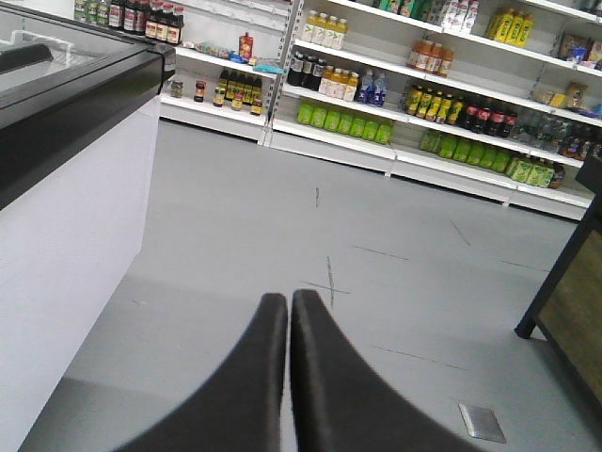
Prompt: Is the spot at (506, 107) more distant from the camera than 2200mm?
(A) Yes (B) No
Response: A

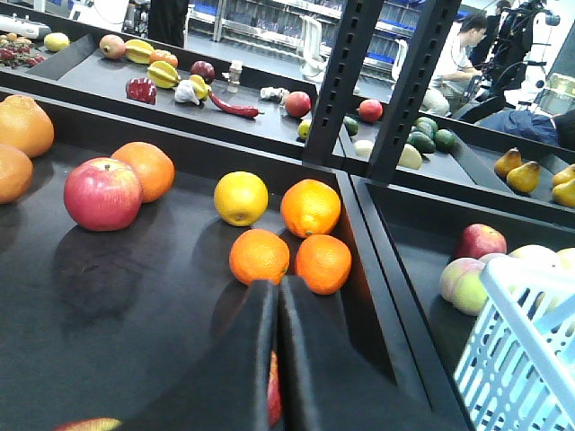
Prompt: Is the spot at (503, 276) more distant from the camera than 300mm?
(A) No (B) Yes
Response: B

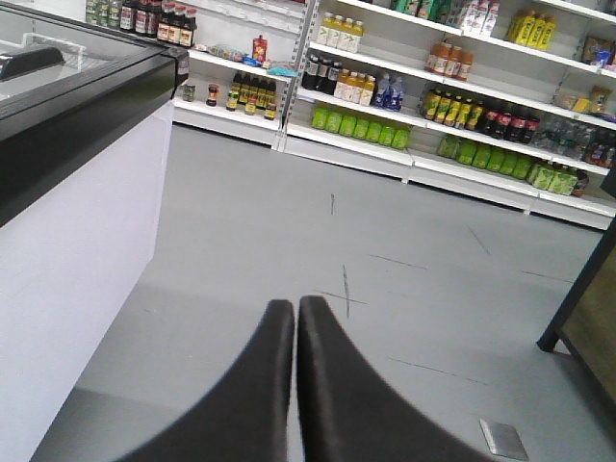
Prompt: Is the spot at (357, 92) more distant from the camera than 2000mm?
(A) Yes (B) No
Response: A

